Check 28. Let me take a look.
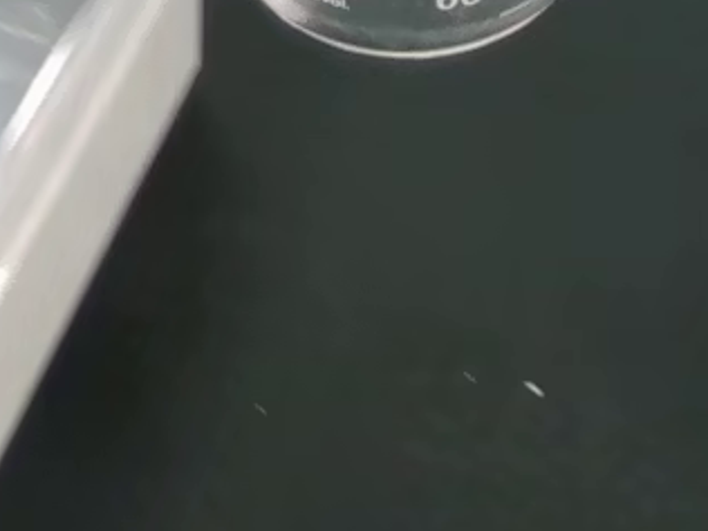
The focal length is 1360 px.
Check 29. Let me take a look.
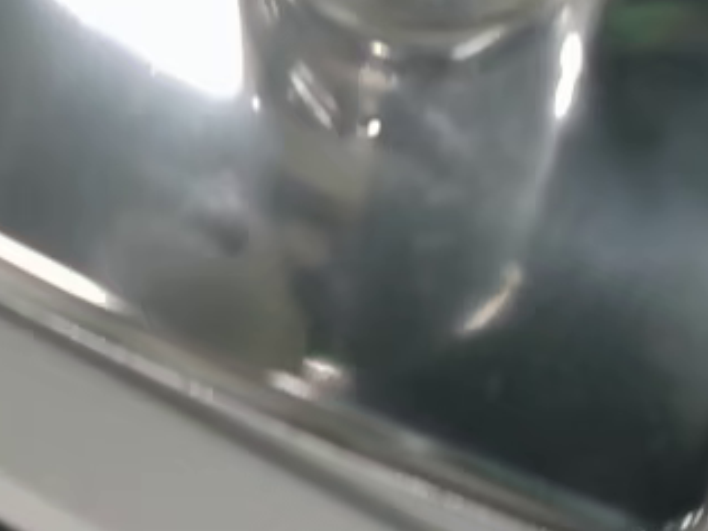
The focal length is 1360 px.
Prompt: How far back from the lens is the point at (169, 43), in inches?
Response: 6.8 inches

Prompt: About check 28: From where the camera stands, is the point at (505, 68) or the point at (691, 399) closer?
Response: the point at (691, 399)

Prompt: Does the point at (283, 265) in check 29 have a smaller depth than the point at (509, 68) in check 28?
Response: yes

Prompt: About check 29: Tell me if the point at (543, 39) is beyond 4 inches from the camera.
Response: yes

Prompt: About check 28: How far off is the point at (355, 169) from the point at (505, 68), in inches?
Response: 2.8 inches

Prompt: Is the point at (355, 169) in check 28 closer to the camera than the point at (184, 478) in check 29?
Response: no

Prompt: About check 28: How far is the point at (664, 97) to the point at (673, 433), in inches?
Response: 5.1 inches

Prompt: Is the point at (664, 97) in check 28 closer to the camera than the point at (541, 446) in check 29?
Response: no

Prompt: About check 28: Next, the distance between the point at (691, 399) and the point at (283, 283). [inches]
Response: 4.5 inches

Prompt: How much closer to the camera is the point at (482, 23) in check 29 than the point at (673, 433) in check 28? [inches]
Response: 7.5 inches

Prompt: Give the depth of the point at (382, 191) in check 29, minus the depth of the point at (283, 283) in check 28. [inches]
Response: -8.5 inches

